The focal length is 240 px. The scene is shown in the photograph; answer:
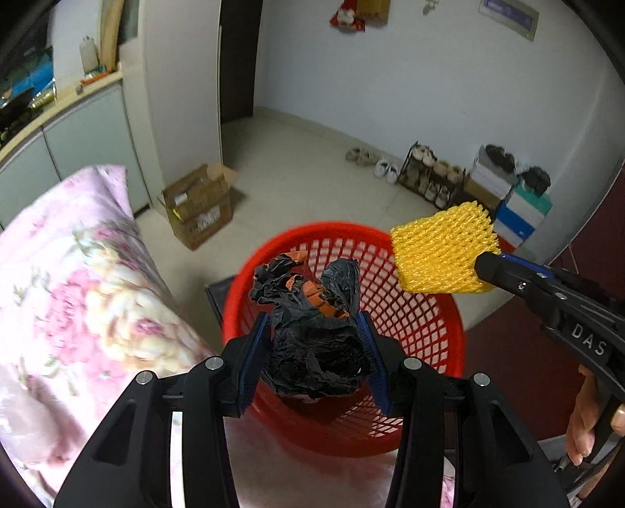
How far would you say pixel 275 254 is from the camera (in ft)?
0.683

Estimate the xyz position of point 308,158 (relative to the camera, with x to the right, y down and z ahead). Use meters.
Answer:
(-0.025, -0.702, 1.562)

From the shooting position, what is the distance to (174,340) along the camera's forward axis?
13.9 centimetres

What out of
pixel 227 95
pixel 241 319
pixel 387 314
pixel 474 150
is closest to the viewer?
pixel 241 319

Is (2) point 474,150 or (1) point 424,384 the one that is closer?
(1) point 424,384

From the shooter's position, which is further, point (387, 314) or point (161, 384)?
point (387, 314)

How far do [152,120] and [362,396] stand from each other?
0.964 m

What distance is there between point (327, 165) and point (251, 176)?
51.6cm

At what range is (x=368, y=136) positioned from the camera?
1.653 m

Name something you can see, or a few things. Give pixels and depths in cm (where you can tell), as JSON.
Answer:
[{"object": "round red lattice-walled plastic basket", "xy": [430, 321], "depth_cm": 22.2}, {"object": "crumpled black plastic bag", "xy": [313, 340], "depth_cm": 9.8}, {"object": "red plastic lattice basket", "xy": [410, 313], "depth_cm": 24.8}, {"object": "pink floral-patterned fabric cushion", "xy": [78, 293]}]

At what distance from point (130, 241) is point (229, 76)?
2057mm

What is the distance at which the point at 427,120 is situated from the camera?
51.43 inches

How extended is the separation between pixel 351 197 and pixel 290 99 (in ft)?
3.877

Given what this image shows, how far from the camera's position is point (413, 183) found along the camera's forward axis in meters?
1.456

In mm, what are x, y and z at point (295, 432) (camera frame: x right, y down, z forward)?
(-10, 107, 121)

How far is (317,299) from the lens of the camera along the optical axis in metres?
0.106

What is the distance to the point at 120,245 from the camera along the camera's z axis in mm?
173

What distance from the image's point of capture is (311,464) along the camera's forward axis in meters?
0.111
